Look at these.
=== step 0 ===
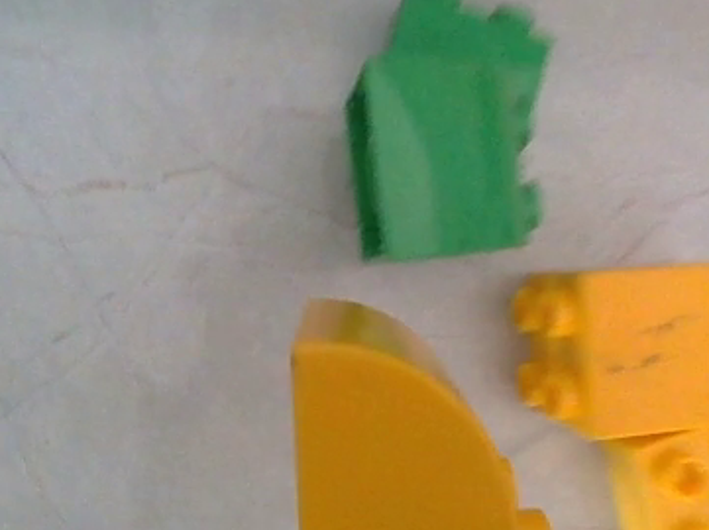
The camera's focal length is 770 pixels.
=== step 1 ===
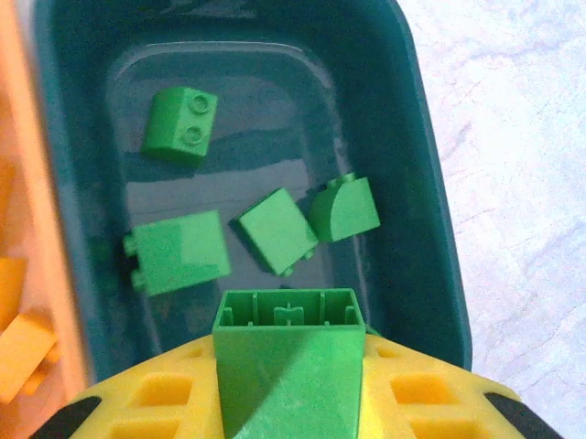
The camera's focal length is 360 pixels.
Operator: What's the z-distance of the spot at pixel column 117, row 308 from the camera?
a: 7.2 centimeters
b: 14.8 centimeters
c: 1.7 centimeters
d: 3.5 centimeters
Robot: b: 14.8 centimeters
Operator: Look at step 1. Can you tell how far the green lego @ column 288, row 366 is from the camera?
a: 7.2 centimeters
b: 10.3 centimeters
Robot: a: 7.2 centimeters
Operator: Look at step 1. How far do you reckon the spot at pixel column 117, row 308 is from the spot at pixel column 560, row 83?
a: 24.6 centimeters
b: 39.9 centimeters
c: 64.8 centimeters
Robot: b: 39.9 centimeters
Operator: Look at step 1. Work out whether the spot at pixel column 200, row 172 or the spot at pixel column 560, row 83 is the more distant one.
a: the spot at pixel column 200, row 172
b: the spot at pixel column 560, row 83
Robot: b: the spot at pixel column 560, row 83
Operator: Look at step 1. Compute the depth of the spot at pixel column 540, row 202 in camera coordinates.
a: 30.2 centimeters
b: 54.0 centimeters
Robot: a: 30.2 centimeters
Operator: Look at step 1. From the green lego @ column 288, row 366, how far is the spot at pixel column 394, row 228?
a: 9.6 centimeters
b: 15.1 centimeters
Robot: b: 15.1 centimeters
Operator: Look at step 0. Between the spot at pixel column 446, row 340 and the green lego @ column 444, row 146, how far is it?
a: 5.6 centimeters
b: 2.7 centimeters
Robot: a: 5.6 centimeters
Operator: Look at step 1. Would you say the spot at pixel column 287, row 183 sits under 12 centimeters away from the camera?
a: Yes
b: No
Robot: b: No
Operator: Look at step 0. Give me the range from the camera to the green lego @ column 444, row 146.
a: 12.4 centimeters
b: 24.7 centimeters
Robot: a: 12.4 centimeters
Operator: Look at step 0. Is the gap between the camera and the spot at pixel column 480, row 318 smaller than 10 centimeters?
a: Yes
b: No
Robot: b: No
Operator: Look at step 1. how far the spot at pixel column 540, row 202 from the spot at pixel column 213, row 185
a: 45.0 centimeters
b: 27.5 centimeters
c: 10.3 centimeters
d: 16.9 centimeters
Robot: b: 27.5 centimeters
